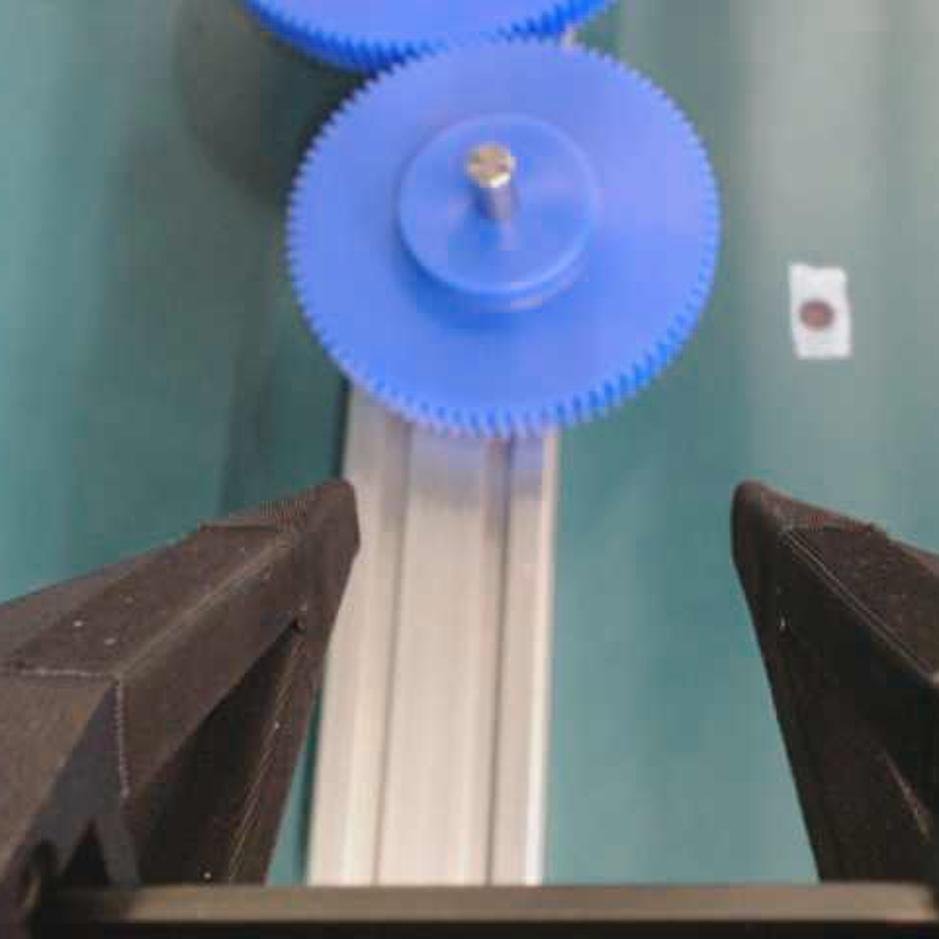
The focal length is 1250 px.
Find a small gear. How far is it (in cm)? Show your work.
Pixel: (501, 220)
Opposite edges: (288, 239), (716, 239)
Size in pixels = 716 - 288 = 428 px
True size ≈ 12.1 cm
Depth = focal length * true size / size in pixels = 1250 * 12.1 / 428 = 35.3 cm
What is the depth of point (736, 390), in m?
0.388
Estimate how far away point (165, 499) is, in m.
0.383
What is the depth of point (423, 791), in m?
0.341
